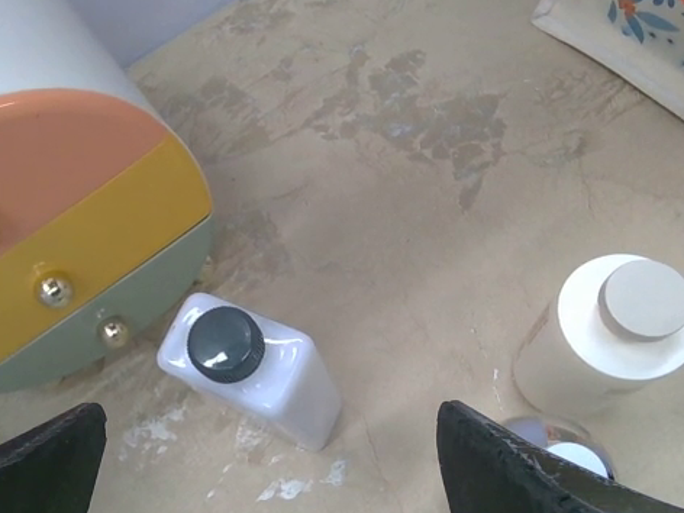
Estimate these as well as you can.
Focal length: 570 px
By how much, and which way, is the black cap off to the side of the gripper, in cm? Number only. Use signs: + is right.

-2.5

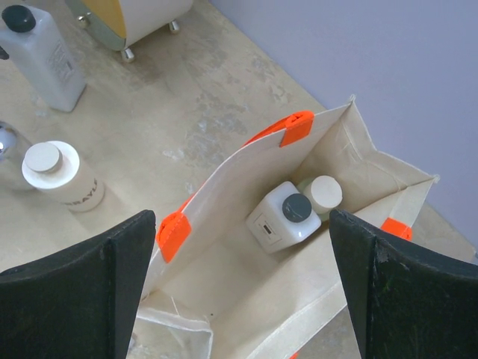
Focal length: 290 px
By how much, and which way, is the white bottle at (32, 40) off to the side of the gripper, in cm? Number only. Positive means right.

-29.2

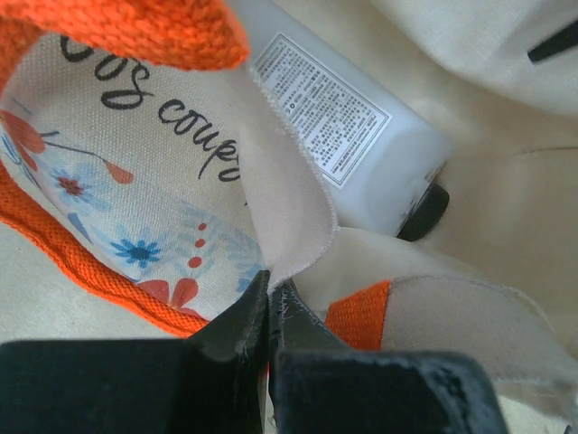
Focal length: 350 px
By how much, and which way, is the white bottle off to the side of the gripper, in cm? Number only. Use signs: + is right.

+5.2

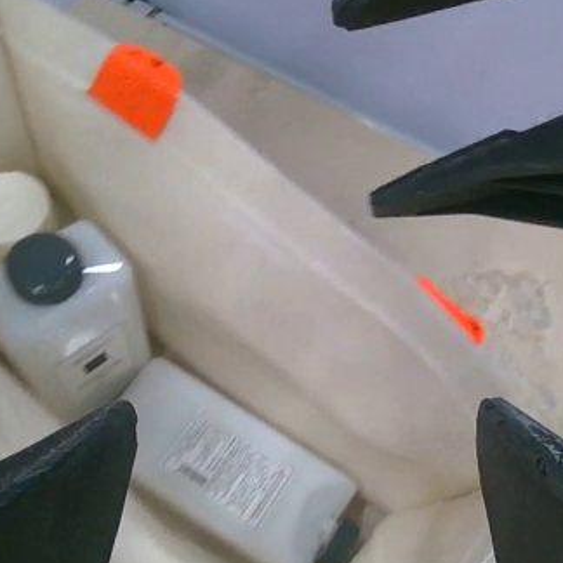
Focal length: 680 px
By how much, and which way, is the canvas bag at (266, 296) off to the side of the gripper, in cm? Number only. Use signs: + is right.

-2.9

